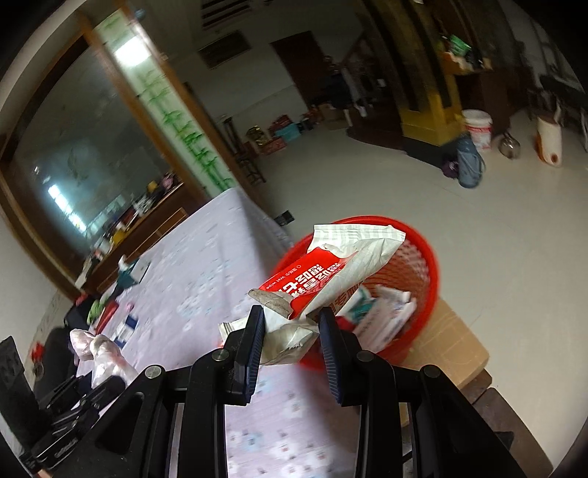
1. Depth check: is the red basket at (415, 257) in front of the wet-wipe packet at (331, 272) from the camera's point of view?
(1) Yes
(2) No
2
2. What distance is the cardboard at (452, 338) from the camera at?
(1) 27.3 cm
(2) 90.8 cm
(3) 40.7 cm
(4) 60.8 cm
1
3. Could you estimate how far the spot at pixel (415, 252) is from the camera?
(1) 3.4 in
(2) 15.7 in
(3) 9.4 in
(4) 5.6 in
3
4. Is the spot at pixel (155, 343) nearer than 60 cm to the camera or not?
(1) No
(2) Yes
2
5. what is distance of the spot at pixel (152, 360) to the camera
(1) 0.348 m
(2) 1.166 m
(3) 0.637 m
1
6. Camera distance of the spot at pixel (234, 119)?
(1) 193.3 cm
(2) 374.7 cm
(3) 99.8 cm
2
